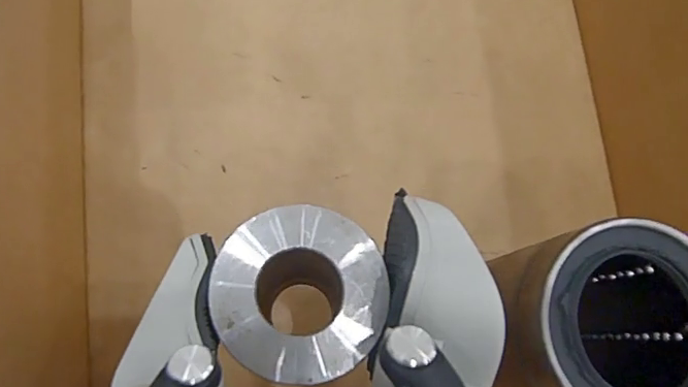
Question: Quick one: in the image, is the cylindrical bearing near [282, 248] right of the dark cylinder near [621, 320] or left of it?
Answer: Left.

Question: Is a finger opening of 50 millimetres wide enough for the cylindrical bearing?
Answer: Yep.

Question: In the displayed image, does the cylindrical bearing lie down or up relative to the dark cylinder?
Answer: Up.

